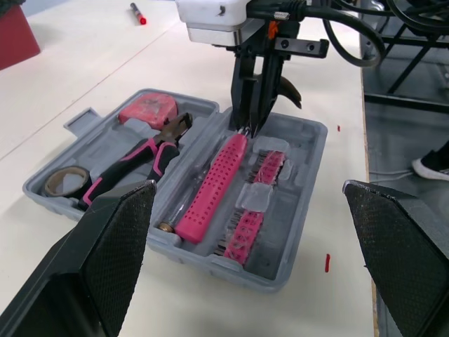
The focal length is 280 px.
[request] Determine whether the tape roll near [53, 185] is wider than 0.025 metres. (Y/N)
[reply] Y.
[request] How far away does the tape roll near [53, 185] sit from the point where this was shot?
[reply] 10.1 inches.
